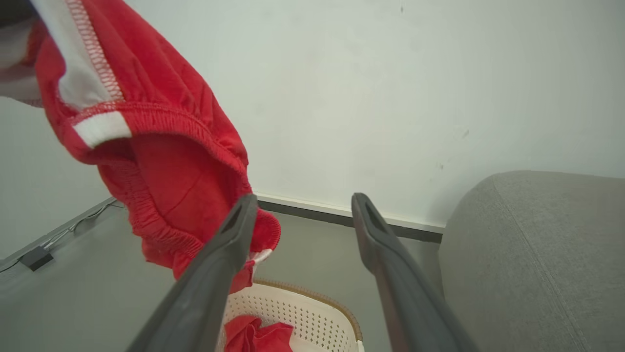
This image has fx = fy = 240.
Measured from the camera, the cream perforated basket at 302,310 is 467 millimetres away.
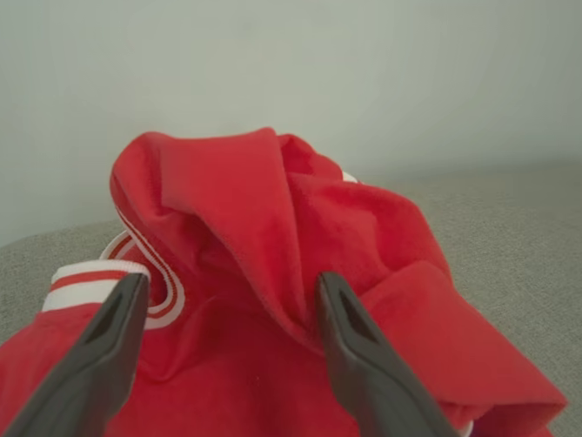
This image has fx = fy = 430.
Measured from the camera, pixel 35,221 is 385 millimetres away.
